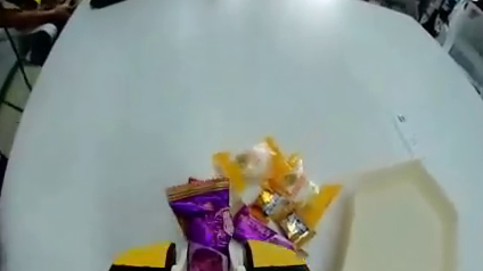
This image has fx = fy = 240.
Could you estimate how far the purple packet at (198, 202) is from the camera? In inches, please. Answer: 5.3
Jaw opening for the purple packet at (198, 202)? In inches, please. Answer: 1.2
